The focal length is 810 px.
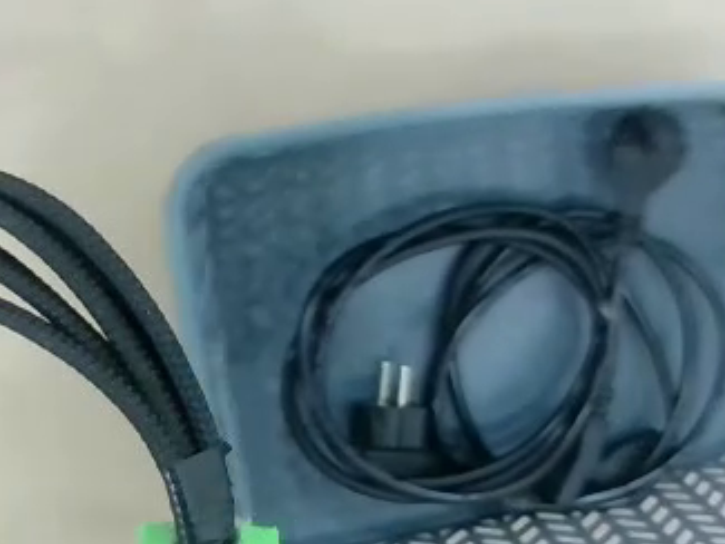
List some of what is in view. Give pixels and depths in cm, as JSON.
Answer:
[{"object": "basket", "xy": [235, 199], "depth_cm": 35.8}]

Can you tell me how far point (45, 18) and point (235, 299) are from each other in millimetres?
154

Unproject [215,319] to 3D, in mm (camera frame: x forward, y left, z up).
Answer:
(364, 67, -21)

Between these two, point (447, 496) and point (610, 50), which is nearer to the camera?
point (447, 496)

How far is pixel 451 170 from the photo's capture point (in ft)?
1.24

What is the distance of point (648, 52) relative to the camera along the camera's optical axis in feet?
1.28

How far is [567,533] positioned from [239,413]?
0.17 m

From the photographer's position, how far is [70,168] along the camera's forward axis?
1.128ft

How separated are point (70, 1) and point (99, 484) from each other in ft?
0.75

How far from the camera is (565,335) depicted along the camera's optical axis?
1.324ft

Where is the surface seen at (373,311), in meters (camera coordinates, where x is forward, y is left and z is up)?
(0.380, -0.005, -0.018)

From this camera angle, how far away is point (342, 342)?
1.244 feet

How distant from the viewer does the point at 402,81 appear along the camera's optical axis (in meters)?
0.37

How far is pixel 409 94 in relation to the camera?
1.214 ft

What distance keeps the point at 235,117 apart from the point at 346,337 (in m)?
0.11

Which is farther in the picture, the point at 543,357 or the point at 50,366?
the point at 543,357

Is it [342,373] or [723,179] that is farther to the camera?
[723,179]

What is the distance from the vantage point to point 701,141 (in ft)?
1.32
